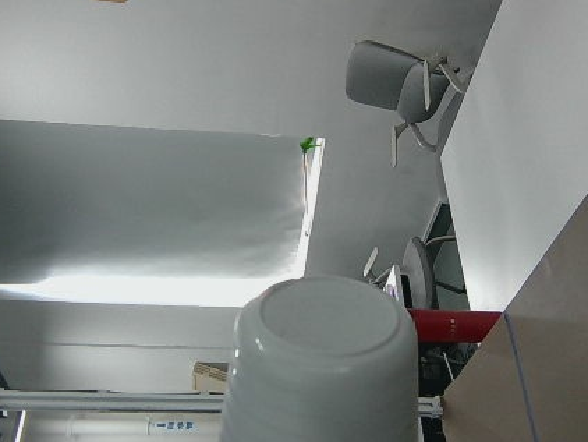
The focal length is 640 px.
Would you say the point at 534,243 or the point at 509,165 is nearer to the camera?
the point at 534,243

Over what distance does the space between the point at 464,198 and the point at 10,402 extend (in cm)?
107.6

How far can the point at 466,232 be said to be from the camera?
154.7cm

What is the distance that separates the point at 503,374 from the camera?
105.3cm

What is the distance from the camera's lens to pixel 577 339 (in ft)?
2.705

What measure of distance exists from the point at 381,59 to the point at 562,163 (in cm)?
156.4

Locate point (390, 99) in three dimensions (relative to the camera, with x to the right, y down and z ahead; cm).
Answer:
(41.9, -52.5, 274.7)

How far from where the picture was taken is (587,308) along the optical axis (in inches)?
31.59

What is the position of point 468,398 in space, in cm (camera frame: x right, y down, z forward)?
(32.7, 33.0, 120.9)

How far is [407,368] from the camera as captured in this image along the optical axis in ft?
0.672

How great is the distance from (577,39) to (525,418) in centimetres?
61.5

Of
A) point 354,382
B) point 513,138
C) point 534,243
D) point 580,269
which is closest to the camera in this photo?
point 354,382

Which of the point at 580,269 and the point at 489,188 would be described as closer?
the point at 580,269

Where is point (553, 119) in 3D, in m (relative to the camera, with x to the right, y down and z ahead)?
(0.461, -0.180, 1.117)

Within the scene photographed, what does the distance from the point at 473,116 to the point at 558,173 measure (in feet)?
1.487

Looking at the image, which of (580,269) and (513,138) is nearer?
(580,269)

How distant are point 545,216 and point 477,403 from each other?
1.177 ft

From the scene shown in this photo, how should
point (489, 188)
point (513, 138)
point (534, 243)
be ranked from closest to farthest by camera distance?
point (534, 243), point (513, 138), point (489, 188)

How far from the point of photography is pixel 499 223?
1346 mm

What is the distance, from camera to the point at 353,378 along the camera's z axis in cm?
19.3

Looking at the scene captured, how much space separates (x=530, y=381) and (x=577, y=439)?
14.5 cm

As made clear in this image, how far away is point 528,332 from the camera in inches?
37.91

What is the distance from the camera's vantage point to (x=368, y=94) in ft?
8.982
